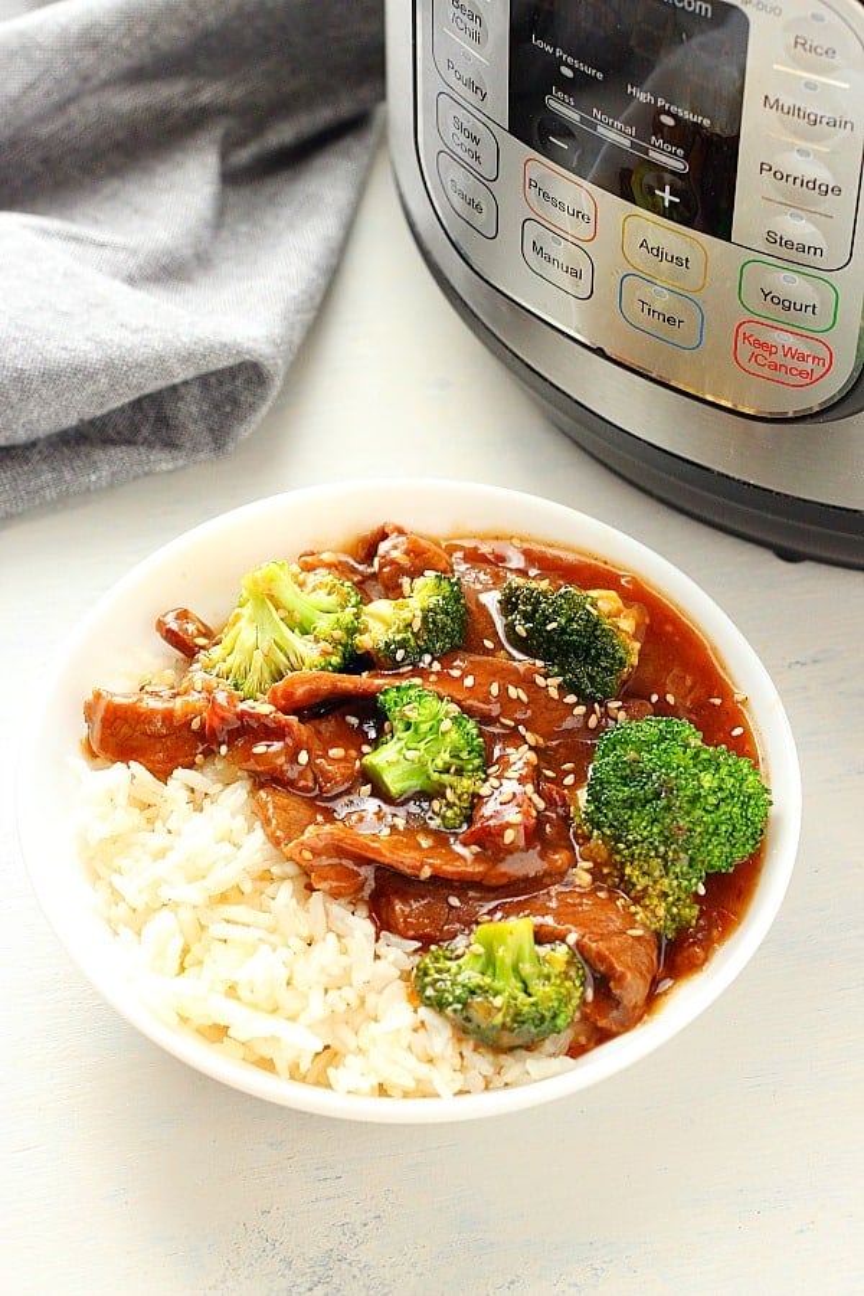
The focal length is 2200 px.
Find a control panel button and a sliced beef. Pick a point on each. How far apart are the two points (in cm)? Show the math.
Control panel button: at (781, 354), depth ≈ 48.6 cm
Sliced beef: at (447, 681), depth ≈ 49.2 cm
Gap in the image plane ≈ 10.3 cm
Depth gap = 49.2 − 48.6 = 0.6 cm
Total distance = √(gap in the image plane² + depth gap²) = √(10.3² + 0.6²) = 10.3 cm
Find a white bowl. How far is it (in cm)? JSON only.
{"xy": [213, 595], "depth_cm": 52.0}
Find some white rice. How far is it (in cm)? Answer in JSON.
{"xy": [265, 945], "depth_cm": 45.6}
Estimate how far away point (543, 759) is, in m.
0.488
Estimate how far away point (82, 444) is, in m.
0.600
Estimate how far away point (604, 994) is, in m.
0.450
